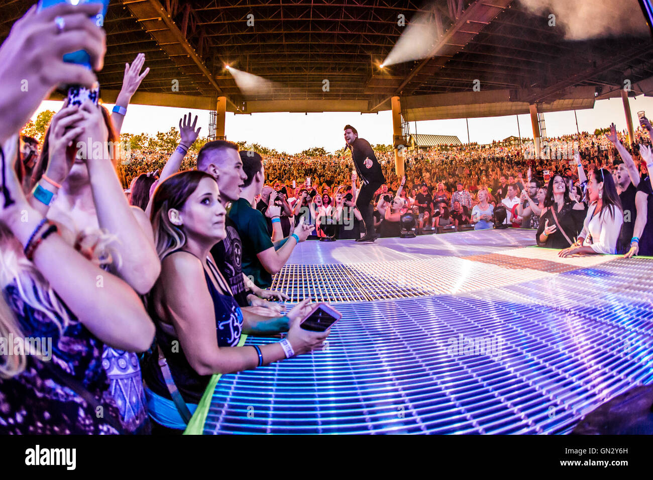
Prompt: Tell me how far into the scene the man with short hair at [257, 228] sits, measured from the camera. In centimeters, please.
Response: 140.6

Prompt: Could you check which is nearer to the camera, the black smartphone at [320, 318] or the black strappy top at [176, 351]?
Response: black strappy top

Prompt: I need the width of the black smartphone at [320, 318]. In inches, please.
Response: 3.3

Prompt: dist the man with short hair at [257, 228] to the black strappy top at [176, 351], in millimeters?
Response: 661

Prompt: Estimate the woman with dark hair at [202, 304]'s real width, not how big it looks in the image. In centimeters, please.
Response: 43.1

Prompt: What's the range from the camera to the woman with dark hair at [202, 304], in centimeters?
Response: 80.1

